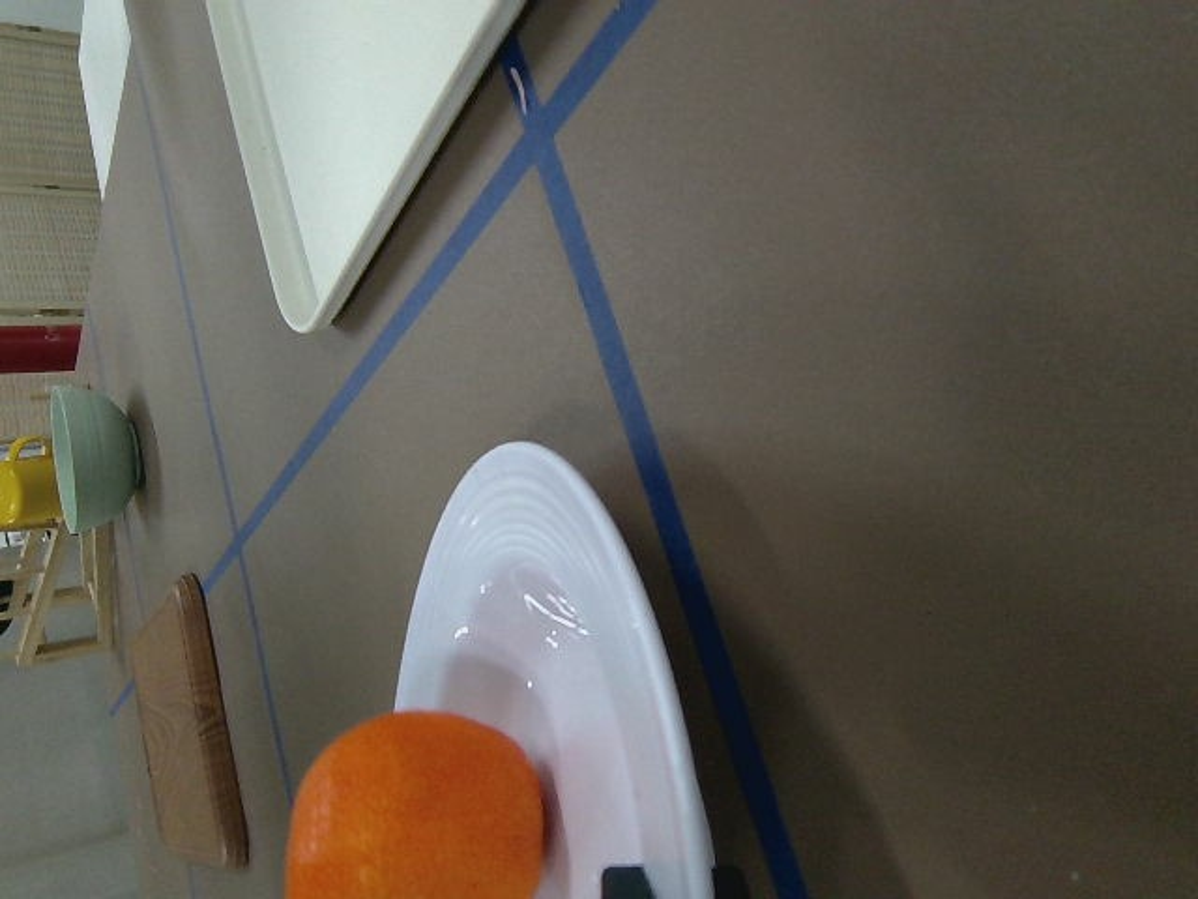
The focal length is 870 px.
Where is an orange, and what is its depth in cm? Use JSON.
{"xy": [418, 804], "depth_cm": 20.9}
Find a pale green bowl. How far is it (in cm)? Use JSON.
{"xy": [98, 457], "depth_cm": 74.4}
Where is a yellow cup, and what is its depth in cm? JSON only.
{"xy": [30, 504], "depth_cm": 89.0}
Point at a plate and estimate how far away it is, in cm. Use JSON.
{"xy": [534, 637], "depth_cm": 24.0}
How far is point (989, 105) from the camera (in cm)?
14.3
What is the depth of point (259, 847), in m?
0.59
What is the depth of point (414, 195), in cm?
30.8
